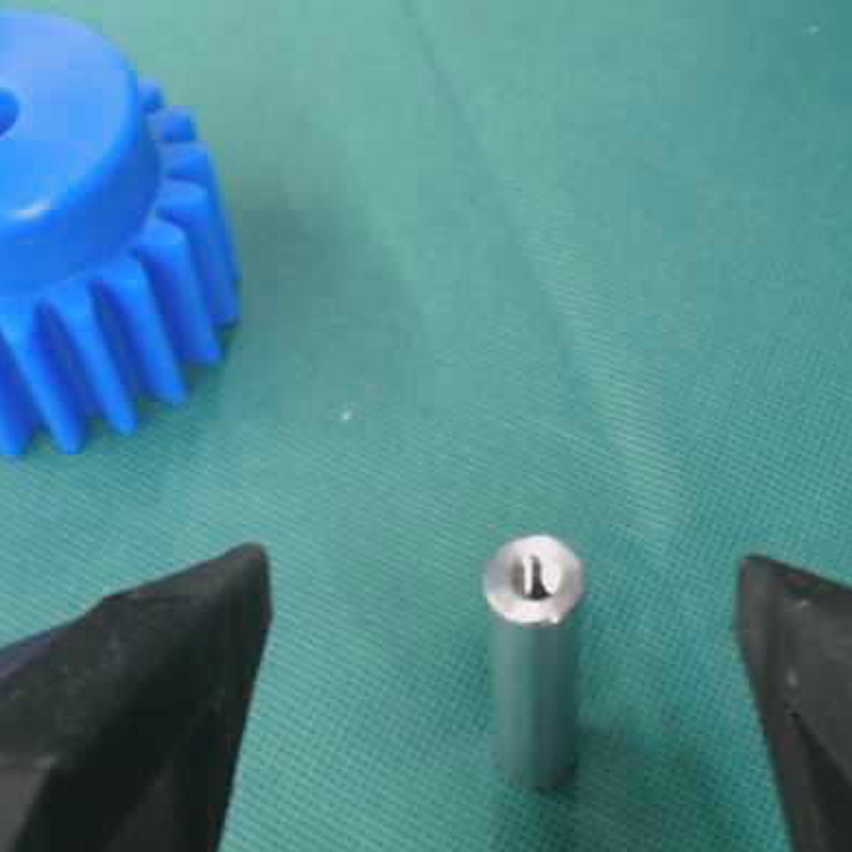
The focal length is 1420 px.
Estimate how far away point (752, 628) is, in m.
0.16
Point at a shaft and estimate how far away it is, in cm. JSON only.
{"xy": [534, 669], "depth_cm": 16.9}
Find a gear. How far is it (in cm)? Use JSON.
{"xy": [20, 221], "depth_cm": 20.2}
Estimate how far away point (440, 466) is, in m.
0.23
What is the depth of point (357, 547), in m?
0.22
